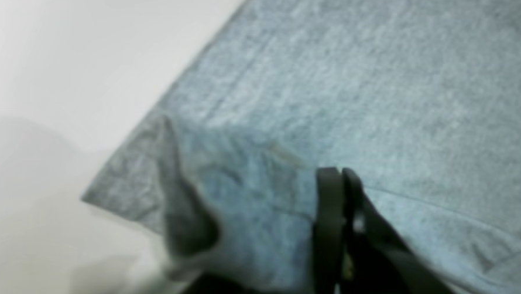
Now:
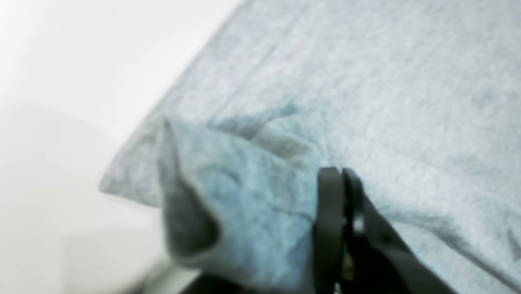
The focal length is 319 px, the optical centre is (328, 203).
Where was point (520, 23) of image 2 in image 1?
[464, 56]
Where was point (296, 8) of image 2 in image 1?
[243, 66]
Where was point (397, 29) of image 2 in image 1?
[342, 74]
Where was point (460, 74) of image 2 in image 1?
[409, 107]
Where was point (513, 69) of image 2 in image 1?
[461, 97]
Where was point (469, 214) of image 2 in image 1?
[430, 232]
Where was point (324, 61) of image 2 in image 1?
[273, 109]
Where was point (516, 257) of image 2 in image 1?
[485, 269]
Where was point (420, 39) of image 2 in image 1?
[365, 80]
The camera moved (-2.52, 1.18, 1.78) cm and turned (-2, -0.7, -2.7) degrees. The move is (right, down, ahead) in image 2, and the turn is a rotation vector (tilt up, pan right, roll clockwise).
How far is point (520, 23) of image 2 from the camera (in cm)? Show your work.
Same point in image 1: (464, 56)
Lens distortion: small
With the camera's turn undone = (464, 56) rotated by (2, 0.7, 2.7) degrees = (478, 48)
Shift in x = 478 - 520 = -42 px
Pixels from centre = 478 - 328 = 150 px
Depth = (focal length * move right - pixels from centre * move ahead) / shift = (319 * (-2.52) - 150 * 1.78) / (-42) = (-803.88 - 267) / (-42) = -1070.88 / (-42) = 25.5 cm
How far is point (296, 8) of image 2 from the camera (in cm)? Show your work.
Same point in image 1: (243, 66)
Lens distortion: small
With the camera's turn undone = (243, 66) rotated by (2, 0.7, 2.7) degrees = (253, 49)
Shift in x = 253 - 296 = -43 px
Pixels from centre = 253 - 328 = -75 px
Depth = (focal length * move right - pixels from centre * move ahead) / shift = (319 * (-2.52) - (-75) * 1.78) / (-43) = (-803.88 - (-133.5)) / (-43) = -670.38 / (-43) = 15.6 cm
